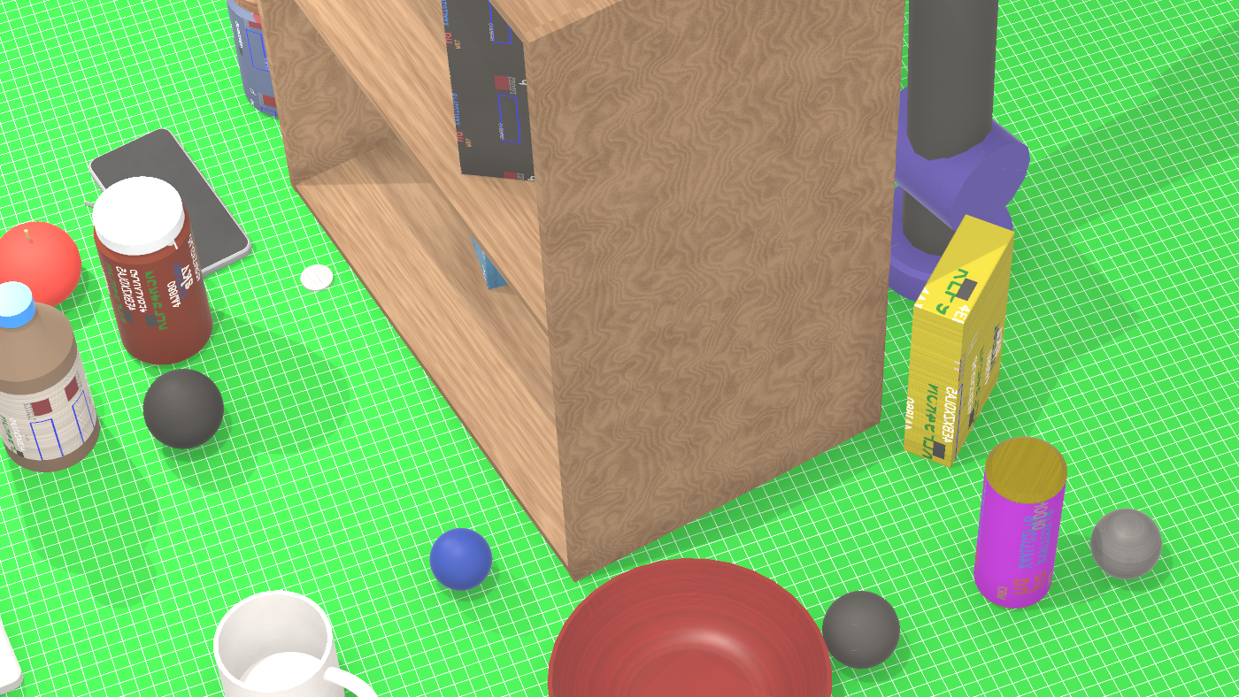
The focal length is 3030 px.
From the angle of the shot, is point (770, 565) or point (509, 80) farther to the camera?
point (770, 565)

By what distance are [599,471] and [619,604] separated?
0.10 m

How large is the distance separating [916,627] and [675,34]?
0.52 metres

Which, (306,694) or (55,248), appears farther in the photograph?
(55,248)

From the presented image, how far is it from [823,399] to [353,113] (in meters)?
0.44

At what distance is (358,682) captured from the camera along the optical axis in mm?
1955

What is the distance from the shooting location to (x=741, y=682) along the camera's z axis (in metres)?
2.02

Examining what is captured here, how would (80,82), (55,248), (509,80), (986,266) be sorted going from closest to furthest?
(509,80) < (986,266) < (55,248) < (80,82)

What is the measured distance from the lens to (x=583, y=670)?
6.592 feet

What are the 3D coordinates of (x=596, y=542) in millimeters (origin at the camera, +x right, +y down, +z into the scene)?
(-16, 132, 2052)

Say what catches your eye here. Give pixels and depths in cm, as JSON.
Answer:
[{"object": "ball", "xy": [1126, 543], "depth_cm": 202.5}]

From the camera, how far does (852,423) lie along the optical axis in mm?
2126

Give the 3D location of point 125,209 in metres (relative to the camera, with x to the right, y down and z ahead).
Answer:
(-0.344, -0.097, 2.105)

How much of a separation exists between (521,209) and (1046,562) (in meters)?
0.42

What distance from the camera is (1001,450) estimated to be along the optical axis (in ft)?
6.45

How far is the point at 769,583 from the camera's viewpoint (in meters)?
2.02

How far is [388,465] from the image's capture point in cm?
213.8

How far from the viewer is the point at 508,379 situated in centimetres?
217.1
